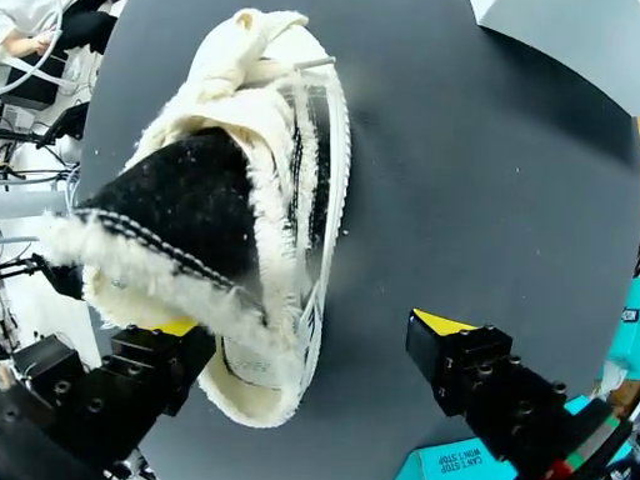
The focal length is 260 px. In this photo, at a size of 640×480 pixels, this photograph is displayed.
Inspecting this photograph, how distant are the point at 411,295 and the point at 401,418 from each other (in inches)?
4.82

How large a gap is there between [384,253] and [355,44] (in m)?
0.147

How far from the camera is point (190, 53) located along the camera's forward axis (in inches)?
6.06

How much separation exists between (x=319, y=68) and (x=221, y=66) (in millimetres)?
51

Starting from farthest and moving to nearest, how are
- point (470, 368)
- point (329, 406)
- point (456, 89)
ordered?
1. point (329, 406)
2. point (456, 89)
3. point (470, 368)

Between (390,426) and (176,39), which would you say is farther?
(390,426)

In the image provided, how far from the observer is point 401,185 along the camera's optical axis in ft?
0.524

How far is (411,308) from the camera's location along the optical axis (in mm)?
171

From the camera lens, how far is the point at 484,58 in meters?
0.138

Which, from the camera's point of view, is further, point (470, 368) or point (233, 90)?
point (233, 90)

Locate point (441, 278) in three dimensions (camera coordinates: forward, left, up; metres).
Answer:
(0.166, -0.084, -0.027)

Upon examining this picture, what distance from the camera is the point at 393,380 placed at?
181mm

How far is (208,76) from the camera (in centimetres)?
8.0

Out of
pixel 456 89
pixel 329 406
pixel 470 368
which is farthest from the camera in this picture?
pixel 329 406

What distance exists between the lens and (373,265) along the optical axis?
168 mm

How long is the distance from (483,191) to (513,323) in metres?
0.114

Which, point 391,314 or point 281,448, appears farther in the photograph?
point 281,448

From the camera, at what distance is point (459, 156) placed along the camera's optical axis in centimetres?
15.3

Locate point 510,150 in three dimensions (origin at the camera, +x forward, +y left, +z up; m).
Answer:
(0.148, -0.142, 0.063)

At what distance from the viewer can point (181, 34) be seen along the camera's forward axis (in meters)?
0.152

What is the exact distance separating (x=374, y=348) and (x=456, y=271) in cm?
7.9

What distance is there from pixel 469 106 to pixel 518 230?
3.84 inches

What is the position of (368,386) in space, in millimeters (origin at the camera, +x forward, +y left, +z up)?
(183, -38, -117)
